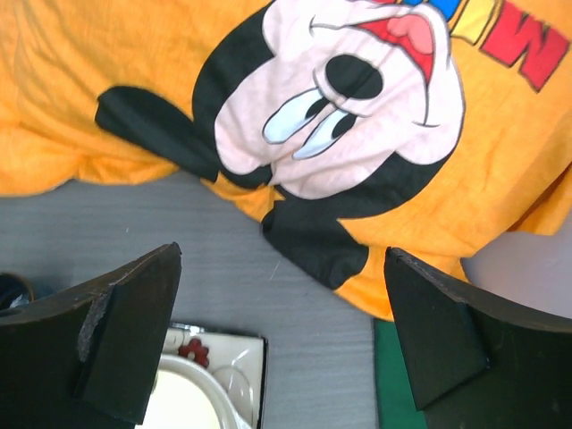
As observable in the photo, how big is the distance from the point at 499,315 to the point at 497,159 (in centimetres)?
32.2

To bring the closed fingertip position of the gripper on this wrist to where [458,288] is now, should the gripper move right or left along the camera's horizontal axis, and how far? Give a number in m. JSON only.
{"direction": "right", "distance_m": 0.050}

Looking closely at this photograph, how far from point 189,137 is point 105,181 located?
150mm

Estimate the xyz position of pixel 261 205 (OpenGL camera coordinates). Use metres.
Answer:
(-0.034, 0.011, -0.456)

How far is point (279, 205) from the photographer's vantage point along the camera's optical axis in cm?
43.2

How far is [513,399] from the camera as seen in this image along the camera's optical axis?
0.067 metres

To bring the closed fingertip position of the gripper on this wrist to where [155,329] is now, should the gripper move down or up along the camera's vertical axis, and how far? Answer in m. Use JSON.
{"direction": "down", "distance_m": 0.023}

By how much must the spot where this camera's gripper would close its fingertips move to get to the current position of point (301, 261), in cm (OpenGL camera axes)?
(2.1, -4.3, -30.0)

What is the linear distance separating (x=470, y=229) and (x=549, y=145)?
0.108 meters

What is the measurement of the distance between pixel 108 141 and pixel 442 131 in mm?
381

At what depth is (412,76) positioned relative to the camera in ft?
1.086

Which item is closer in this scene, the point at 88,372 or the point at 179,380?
the point at 88,372

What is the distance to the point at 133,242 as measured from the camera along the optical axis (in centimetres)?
42.8

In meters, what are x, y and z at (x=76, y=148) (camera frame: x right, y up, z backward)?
(-0.265, 0.082, -0.435)

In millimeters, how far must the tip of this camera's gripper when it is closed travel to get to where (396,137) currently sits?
248

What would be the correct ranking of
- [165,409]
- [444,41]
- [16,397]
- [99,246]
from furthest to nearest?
1. [99,246]
2. [165,409]
3. [444,41]
4. [16,397]

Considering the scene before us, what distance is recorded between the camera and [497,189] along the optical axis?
0.351 meters

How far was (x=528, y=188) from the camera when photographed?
0.367 meters

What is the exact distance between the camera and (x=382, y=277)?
1.392 ft

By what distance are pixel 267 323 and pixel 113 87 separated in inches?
12.34

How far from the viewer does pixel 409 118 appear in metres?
0.342

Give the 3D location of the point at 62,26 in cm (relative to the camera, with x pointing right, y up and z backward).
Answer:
(-21.0, 17.5, -32.3)

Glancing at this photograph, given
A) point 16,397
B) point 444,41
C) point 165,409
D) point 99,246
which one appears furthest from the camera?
point 99,246

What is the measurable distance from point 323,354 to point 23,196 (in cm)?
41.2

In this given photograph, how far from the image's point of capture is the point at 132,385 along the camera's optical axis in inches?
4.15

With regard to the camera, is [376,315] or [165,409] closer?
[165,409]

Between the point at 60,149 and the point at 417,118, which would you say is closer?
the point at 417,118
